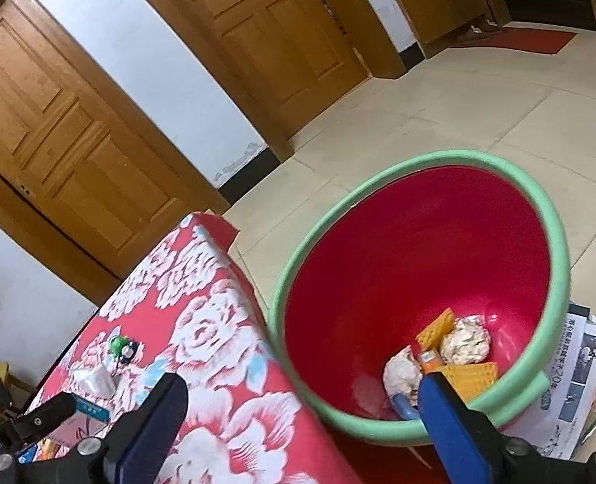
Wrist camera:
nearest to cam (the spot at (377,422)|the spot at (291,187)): spot at (377,422)
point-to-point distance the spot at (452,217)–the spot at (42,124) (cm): 203
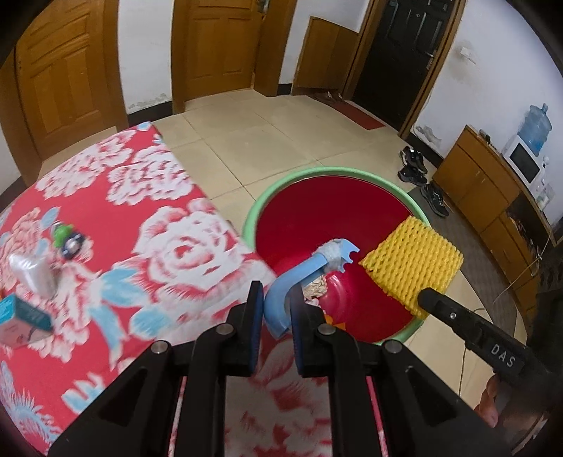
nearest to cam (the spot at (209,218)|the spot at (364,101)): spot at (209,218)
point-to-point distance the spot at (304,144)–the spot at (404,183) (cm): 73
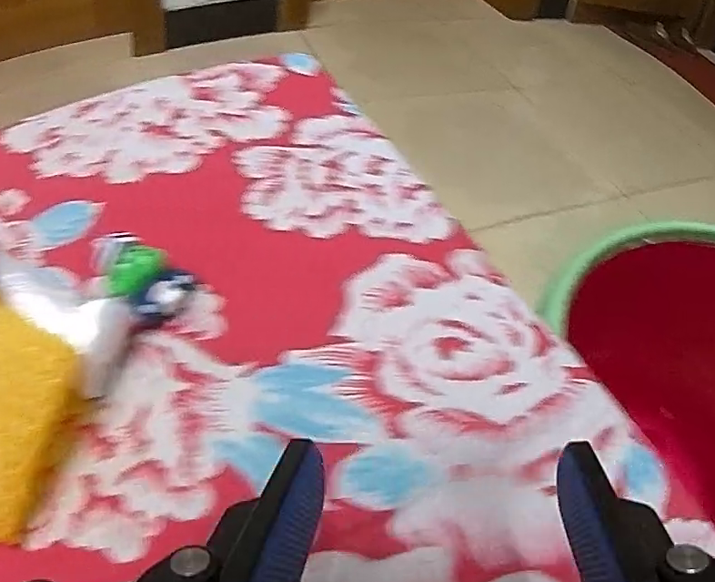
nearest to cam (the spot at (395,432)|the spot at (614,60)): spot at (395,432)
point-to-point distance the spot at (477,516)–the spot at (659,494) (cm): 7
